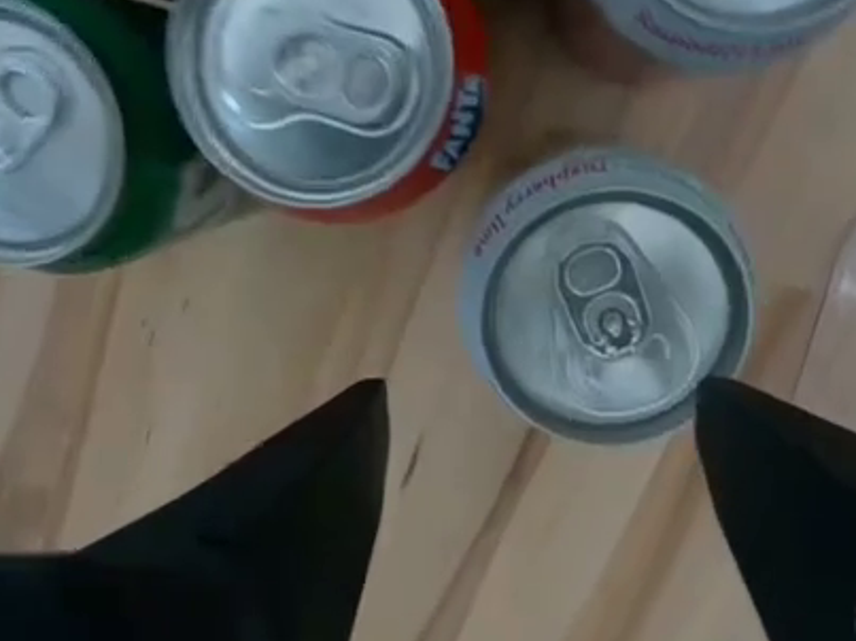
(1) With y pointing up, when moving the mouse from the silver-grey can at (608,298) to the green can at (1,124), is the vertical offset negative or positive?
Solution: positive
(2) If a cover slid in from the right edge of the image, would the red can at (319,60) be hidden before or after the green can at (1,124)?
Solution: before
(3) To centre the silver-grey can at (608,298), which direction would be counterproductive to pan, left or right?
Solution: left
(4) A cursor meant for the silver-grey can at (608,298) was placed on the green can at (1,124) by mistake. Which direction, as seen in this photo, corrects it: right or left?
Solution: right
